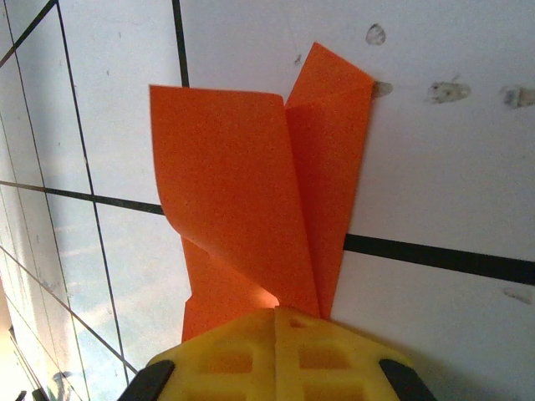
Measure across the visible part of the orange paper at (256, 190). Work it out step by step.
Physical span ≈ 4.4 cm
Edge pixels: (162, 205), (357, 175)
Span in pixels = √((357 - 162)² + (205 - 175)²) = 197 px
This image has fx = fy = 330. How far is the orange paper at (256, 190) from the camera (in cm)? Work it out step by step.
Distance = focal length × physical span / span in pixels = 330 × 4.4 / 197 = 7.4 cm
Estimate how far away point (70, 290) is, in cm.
25.3
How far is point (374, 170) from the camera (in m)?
0.066
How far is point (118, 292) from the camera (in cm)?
18.2
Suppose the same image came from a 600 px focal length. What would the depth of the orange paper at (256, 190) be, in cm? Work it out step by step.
Distance = focal length × physical span / span in pixels = 600 × 4.4 / 197 = 13.4 cm
